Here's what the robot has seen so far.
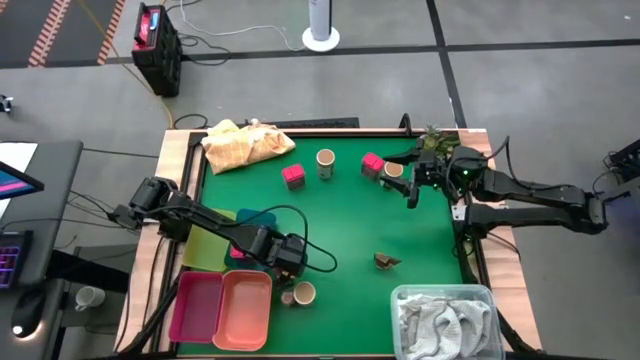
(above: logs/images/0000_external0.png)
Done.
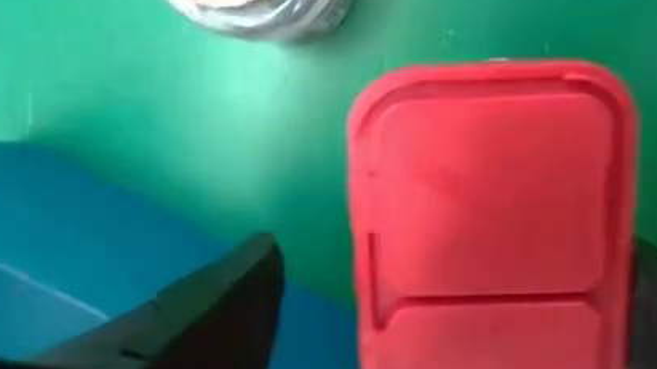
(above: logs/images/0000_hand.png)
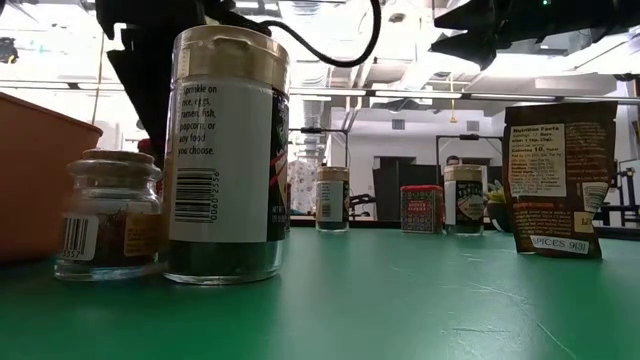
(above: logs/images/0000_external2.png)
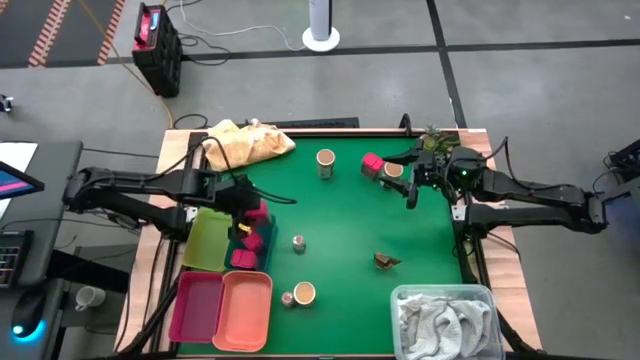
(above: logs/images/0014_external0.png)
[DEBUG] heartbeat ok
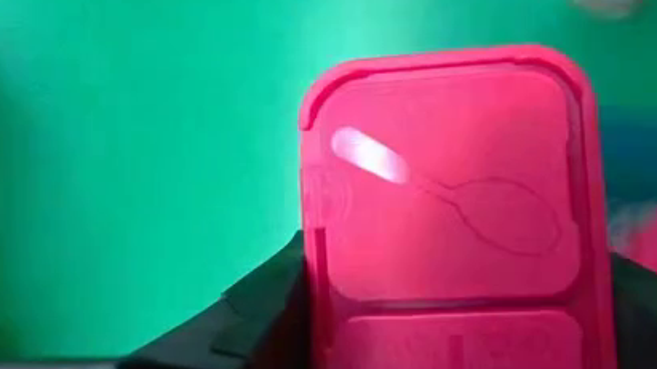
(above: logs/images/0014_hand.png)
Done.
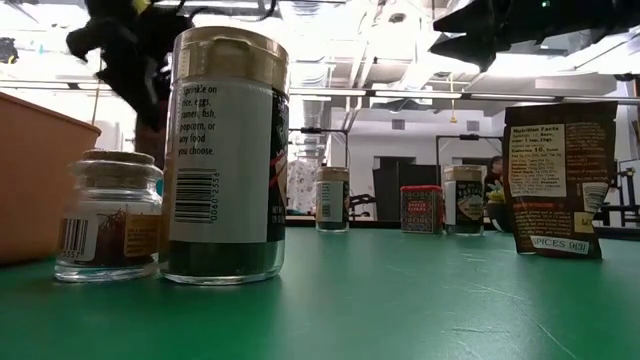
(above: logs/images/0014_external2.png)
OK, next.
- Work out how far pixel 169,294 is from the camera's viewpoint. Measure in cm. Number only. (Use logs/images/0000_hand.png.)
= 7.9
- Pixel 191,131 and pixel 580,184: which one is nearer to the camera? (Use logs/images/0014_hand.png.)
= pixel 580,184
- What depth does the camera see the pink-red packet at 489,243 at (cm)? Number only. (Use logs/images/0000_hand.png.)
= 8.3
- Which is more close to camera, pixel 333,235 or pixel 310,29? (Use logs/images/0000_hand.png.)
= pixel 310,29
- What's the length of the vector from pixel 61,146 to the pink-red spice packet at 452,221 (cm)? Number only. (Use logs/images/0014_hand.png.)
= 25.3
